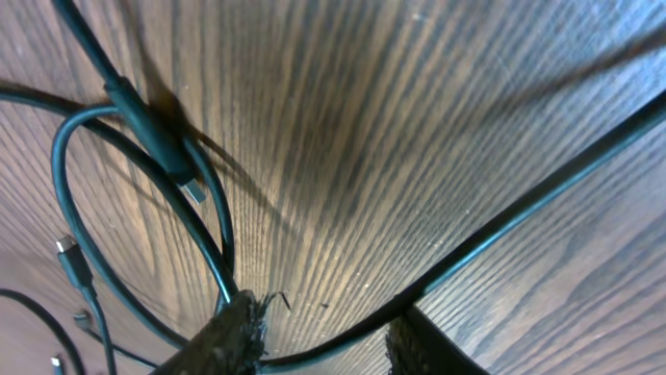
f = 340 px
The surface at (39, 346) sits 51 centimeters from the camera.
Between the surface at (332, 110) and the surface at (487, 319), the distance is 11 centimeters.
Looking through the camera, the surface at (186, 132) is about 11 centimeters away.
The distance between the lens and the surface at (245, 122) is 10 centimeters.
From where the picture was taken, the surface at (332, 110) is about 9 centimeters away.
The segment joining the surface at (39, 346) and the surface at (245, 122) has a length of 65 centimeters.
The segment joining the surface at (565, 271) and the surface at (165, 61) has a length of 14 centimeters.
